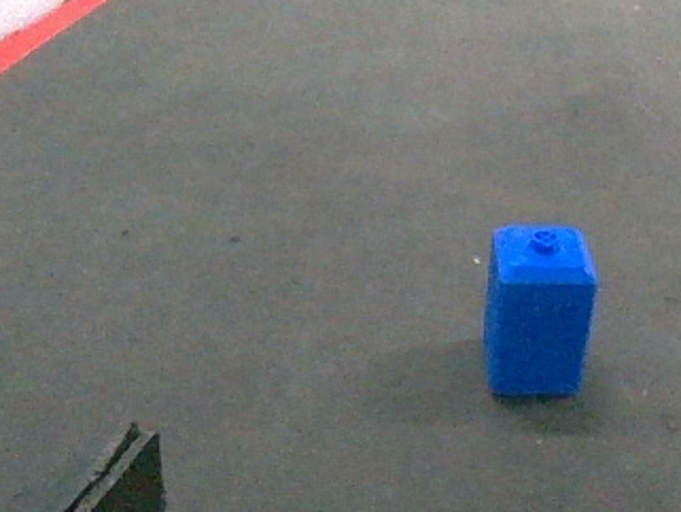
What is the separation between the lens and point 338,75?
2.664 feet

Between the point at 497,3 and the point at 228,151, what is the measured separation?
19.58 inches

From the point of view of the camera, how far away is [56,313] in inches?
19.41

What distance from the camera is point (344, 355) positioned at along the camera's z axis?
1.477 feet

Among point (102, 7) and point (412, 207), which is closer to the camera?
point (412, 207)

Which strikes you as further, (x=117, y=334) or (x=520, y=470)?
(x=117, y=334)

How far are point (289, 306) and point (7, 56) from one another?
0.520 metres

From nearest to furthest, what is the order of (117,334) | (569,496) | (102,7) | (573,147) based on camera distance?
(569,496) → (117,334) → (573,147) → (102,7)

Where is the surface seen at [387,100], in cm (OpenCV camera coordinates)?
(4.2, -13.7, 75.2)

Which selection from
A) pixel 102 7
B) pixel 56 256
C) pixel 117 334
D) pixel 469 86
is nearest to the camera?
pixel 117 334

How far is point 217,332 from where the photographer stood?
0.473 meters

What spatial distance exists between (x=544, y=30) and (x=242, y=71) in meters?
0.341

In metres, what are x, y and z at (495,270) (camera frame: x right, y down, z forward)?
(0.073, 0.007, 0.398)

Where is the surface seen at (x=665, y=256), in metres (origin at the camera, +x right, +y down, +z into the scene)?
(0.205, 0.000, 0.523)

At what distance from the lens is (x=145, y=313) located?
490 mm

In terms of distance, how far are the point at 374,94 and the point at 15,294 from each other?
1.222 feet

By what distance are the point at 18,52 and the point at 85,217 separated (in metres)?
0.365

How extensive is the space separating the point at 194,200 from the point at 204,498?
269 millimetres

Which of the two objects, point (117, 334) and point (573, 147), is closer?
point (117, 334)

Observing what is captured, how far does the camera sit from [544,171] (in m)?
0.629

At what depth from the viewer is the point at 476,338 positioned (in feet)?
1.499

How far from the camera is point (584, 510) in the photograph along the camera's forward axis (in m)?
0.357

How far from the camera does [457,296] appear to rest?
0.492 metres
